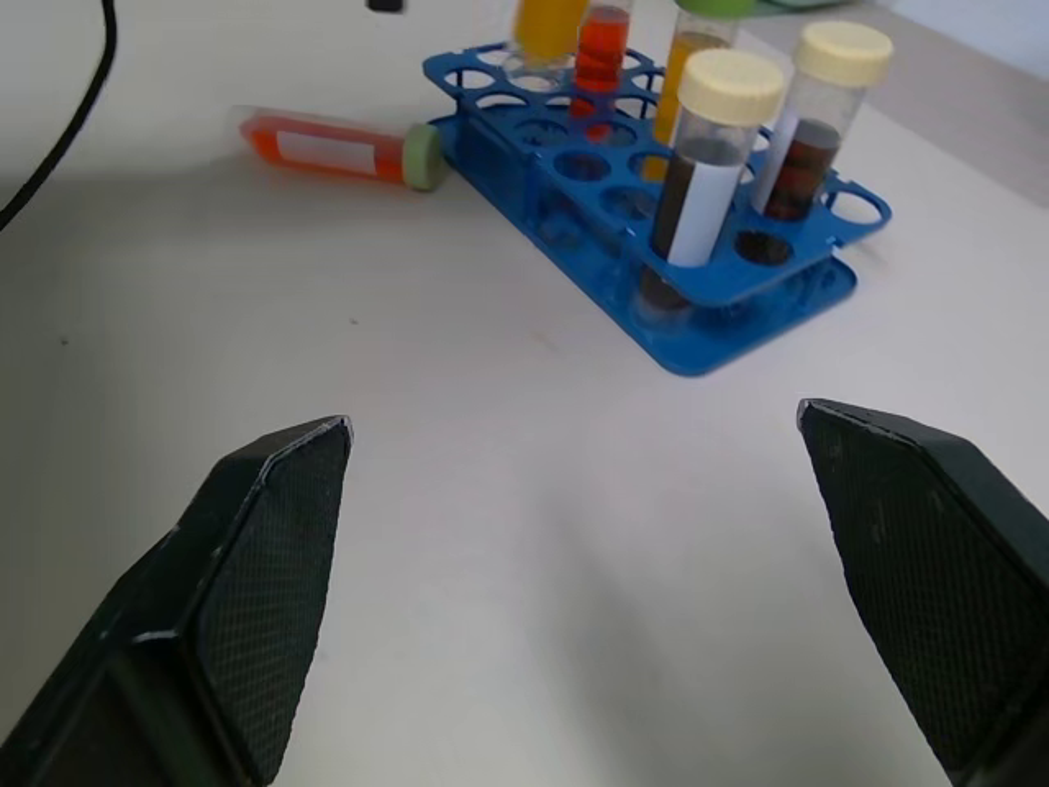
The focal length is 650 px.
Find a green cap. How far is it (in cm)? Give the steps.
Pixel: (423, 163)
Edges: (425, 125), (425, 191)
Size in the image = 191 - 125 = 66 px
Real size: about 3.4 cm
Distance = focal length * real size / size in the image = 650 * 3.4 / 66 = 33.5 cm
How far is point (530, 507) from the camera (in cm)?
23.2
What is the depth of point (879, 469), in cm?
8.0
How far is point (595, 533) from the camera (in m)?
0.23
